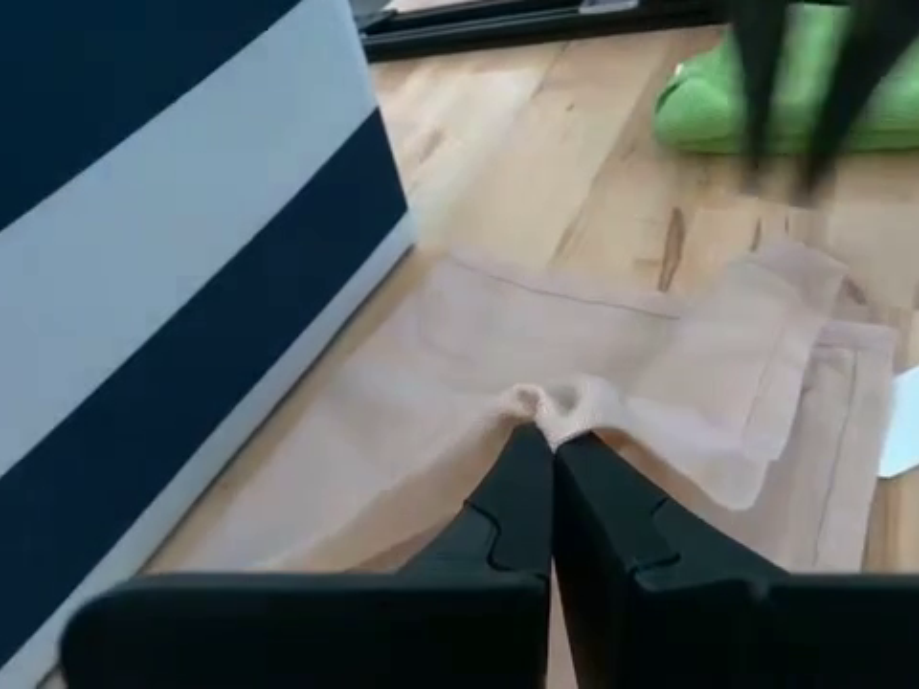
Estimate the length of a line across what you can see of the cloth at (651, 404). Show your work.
Actual span: about 25.8 cm
Opposite edges: (310, 406), (884, 404)
Span in the image = sqrt((884 - 310)^2 + (406 - 404)^2) = 574 px
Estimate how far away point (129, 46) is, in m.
0.19
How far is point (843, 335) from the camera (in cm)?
25.9
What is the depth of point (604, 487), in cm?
8.0
